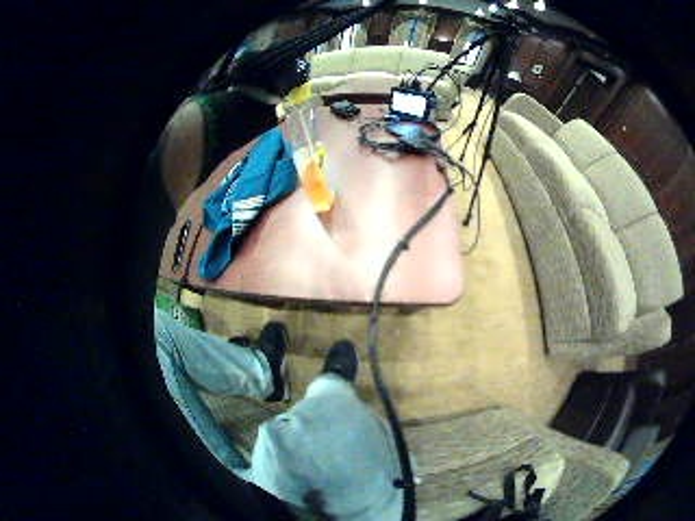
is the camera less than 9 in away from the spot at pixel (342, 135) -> No.
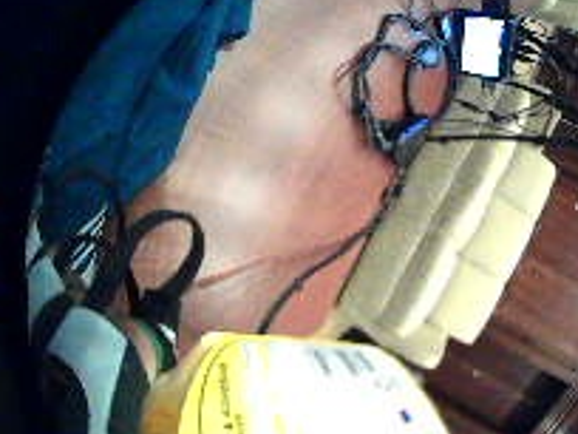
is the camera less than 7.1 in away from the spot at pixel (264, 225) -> No.
